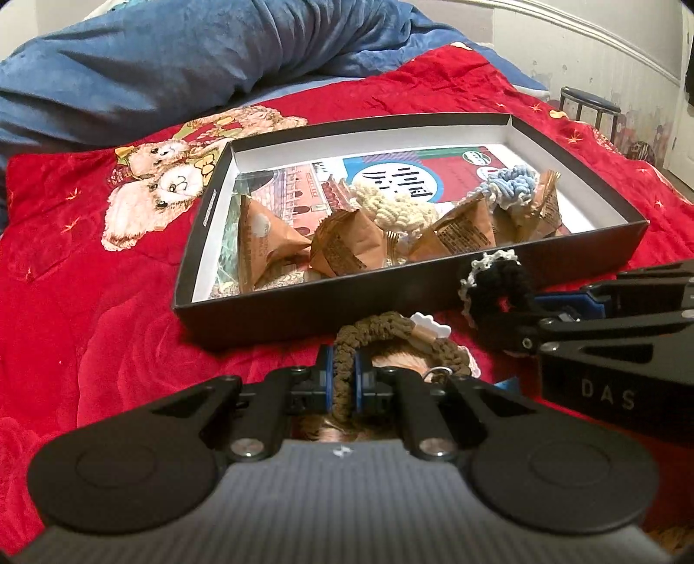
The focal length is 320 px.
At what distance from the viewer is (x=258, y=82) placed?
2.030 feet

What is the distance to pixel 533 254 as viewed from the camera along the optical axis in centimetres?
15.8

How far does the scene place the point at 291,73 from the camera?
642 mm

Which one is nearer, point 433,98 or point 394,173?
point 394,173

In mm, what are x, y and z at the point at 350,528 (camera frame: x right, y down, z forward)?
(1, 39, 39)

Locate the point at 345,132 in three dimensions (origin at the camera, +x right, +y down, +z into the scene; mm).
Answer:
(2, -146, 306)

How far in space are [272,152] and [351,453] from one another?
303 mm

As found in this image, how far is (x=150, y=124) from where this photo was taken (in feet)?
1.543

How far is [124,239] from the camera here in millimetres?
254

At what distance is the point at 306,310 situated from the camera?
6.24 inches

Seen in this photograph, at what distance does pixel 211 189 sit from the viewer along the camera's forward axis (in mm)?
236

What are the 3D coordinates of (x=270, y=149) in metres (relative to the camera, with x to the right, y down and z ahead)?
(-0.073, -0.127, 0.304)

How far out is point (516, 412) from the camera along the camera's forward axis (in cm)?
7.1

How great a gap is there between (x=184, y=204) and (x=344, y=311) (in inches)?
8.85

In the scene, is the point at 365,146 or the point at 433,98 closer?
the point at 365,146

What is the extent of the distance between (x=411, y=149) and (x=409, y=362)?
0.245 metres

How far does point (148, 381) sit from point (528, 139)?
401 millimetres

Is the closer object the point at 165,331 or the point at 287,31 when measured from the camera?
the point at 165,331

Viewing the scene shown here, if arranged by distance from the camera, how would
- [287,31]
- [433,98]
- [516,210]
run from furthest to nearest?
[287,31] > [433,98] > [516,210]

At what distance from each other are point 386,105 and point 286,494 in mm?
504

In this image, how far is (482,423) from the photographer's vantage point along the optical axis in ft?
0.214

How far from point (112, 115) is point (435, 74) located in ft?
2.037

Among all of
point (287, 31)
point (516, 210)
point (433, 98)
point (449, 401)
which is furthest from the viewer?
point (287, 31)
